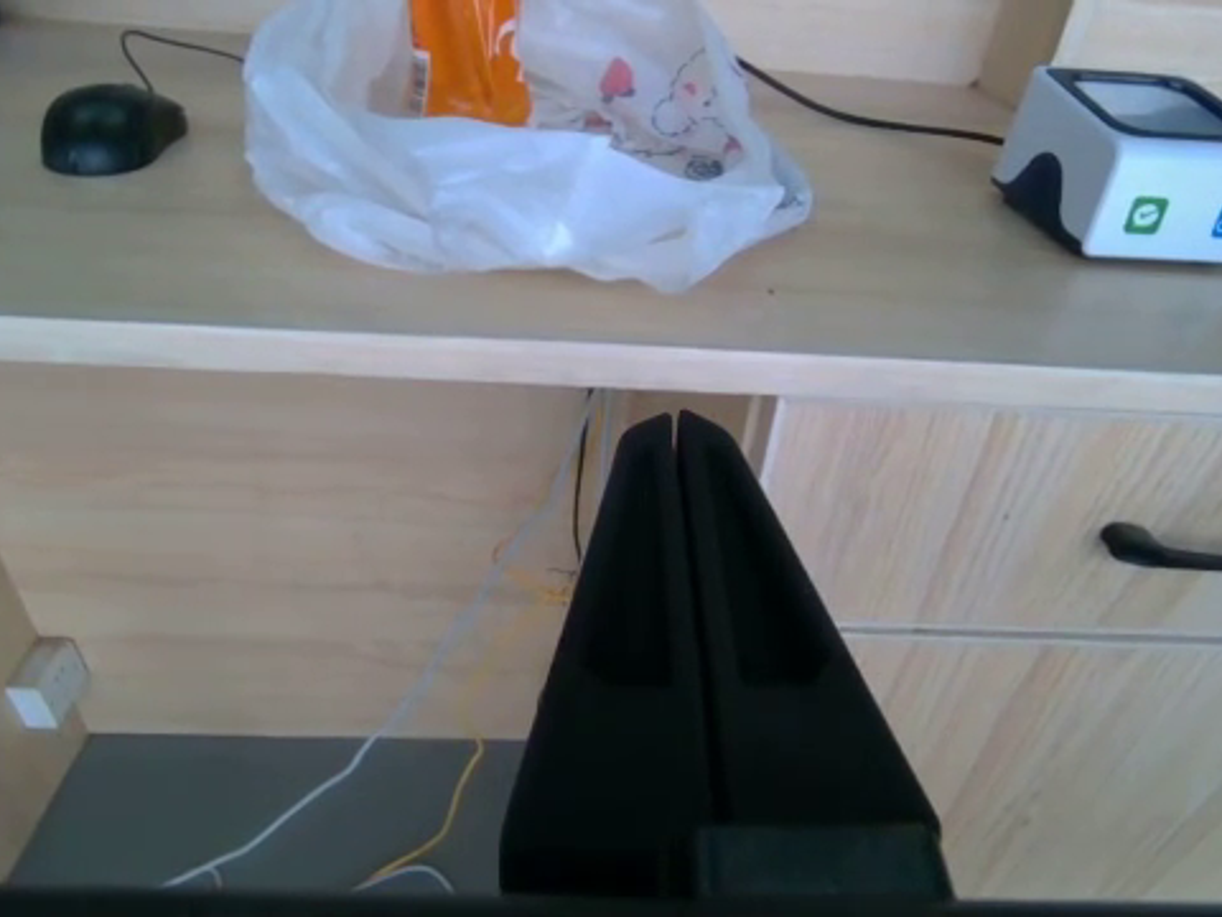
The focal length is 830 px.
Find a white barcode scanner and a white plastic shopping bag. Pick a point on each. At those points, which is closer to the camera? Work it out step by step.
White barcode scanner: pixel (1146, 166), depth ≈ 38.0 cm
White plastic shopping bag: pixel (515, 154), depth ≈ 25.4 cm
Compare the depths: 25.4 < 38.0
Answer: white plastic shopping bag
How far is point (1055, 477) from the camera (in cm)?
34.8
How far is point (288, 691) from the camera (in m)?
1.140
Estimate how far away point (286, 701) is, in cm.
115.2
